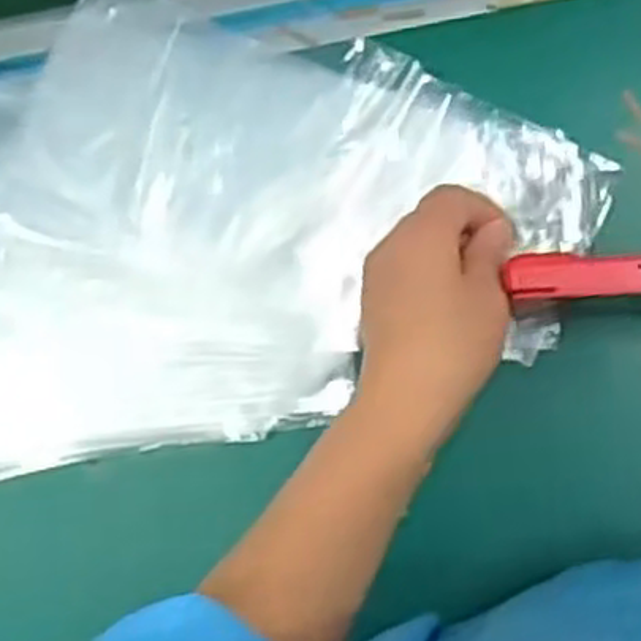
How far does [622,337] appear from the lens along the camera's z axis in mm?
496

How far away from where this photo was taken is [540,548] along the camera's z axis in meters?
0.505

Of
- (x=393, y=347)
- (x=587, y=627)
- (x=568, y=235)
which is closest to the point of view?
(x=587, y=627)

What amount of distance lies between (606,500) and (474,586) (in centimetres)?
7.2

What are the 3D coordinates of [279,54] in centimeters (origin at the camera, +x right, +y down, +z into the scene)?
(-2.0, -12.9, 53.3)

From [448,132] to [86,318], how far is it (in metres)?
0.193

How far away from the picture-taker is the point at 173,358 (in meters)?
0.527

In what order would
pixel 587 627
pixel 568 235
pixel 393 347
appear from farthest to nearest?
pixel 568 235, pixel 393 347, pixel 587 627

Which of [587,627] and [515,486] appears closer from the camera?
[587,627]

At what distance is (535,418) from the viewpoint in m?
0.506

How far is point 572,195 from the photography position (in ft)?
1.642

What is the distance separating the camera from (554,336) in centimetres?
50.1

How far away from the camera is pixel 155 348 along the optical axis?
52.9cm

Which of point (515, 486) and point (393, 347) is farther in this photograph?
point (515, 486)

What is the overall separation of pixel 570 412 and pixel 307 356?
0.124 meters

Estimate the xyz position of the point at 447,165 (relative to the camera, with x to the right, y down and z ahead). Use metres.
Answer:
(0.059, -0.073, 0.511)

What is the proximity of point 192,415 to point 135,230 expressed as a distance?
92 millimetres

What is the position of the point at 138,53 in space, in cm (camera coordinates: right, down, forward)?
(-8.9, -13.2, 54.6)

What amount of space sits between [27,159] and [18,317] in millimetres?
77

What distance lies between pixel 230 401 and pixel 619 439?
180 millimetres

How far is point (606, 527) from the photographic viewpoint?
19.74 inches

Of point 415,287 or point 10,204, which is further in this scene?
point 10,204

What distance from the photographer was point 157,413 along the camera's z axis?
530mm
